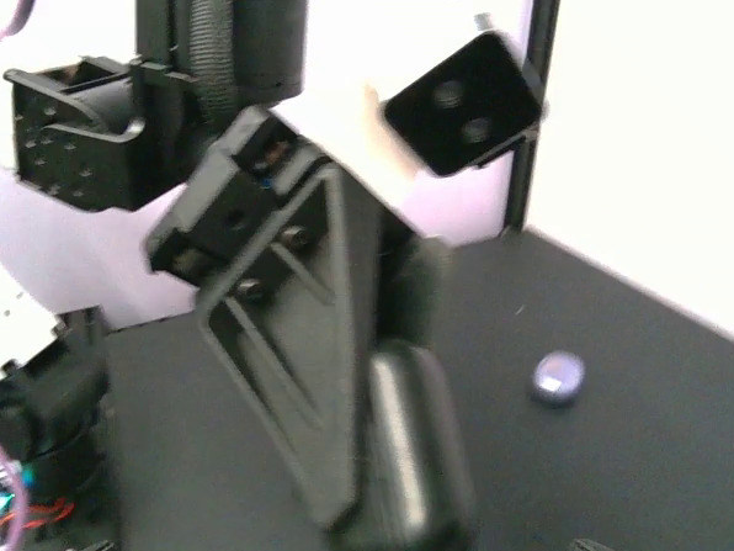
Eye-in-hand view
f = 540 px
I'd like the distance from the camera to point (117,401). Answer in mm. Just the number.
560
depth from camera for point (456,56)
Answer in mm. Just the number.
153
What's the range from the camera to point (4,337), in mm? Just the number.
368
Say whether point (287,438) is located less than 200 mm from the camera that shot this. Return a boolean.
true
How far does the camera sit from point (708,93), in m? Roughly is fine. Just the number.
0.66
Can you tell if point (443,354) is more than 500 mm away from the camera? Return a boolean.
true
